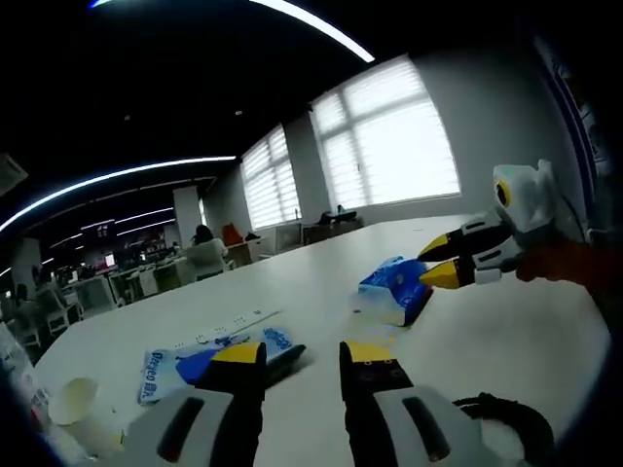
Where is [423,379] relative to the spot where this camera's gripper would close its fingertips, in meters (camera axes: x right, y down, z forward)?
(0.111, 0.074, 0.016)

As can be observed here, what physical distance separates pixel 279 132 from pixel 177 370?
3812mm

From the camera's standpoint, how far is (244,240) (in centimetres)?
324.5

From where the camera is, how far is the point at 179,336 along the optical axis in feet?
1.05

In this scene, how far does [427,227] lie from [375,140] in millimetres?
1647

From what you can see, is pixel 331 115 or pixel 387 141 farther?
pixel 331 115

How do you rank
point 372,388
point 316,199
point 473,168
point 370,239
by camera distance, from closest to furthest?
point 372,388, point 370,239, point 473,168, point 316,199

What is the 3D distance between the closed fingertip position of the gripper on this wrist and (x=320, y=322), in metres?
0.20

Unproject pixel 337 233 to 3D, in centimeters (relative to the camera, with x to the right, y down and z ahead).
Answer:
(33.5, -15.1, 239.8)

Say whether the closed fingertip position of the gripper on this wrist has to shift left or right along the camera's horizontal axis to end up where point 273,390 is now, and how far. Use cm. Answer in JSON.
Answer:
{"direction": "left", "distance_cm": 3.4}

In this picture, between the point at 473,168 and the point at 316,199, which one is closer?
the point at 473,168

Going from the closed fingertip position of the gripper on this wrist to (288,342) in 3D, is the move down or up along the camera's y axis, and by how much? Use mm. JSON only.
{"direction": "down", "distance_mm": 60}

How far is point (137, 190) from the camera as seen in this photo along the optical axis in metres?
3.25

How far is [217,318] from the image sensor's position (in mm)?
391

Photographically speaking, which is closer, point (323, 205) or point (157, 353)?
point (157, 353)

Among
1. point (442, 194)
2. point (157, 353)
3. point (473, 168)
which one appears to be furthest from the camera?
point (442, 194)

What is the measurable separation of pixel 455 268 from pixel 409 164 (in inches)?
87.47

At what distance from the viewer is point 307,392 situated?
0.17 m

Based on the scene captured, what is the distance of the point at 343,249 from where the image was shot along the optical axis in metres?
0.89

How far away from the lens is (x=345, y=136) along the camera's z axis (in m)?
2.43

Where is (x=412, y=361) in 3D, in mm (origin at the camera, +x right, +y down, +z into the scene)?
(109, 120, 172)

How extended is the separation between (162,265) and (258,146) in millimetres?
2899

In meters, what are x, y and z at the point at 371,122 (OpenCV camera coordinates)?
(0.768, -1.528, 2.106)

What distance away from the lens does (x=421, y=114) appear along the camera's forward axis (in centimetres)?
164.4

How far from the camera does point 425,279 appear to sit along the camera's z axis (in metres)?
0.18

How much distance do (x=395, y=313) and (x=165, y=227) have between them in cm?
568.1

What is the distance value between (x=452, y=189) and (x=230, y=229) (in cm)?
309.3
